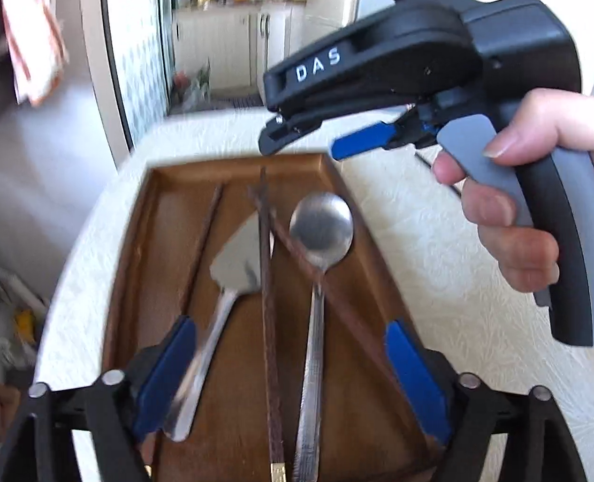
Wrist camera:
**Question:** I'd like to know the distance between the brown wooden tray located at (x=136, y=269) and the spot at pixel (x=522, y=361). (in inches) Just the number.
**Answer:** 12.3

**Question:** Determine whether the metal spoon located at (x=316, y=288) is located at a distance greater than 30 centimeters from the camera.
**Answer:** No

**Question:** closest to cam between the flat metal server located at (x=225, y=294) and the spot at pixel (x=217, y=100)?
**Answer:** flat metal server located at (x=225, y=294)

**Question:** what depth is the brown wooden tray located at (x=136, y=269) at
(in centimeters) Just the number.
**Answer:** 18.9

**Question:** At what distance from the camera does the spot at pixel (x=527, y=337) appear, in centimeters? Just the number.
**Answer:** 18.0

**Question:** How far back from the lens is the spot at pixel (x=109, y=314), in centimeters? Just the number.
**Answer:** 14.6

